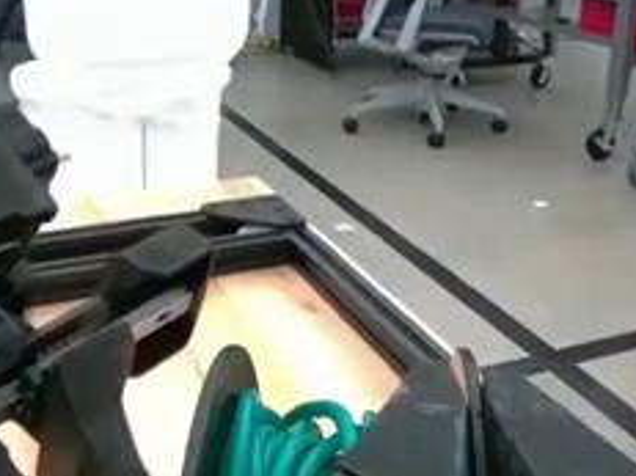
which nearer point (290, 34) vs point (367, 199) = point (367, 199)
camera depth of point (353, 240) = 2.60m
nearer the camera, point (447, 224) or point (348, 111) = point (447, 224)
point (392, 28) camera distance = 3.52m
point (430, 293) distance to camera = 2.30m
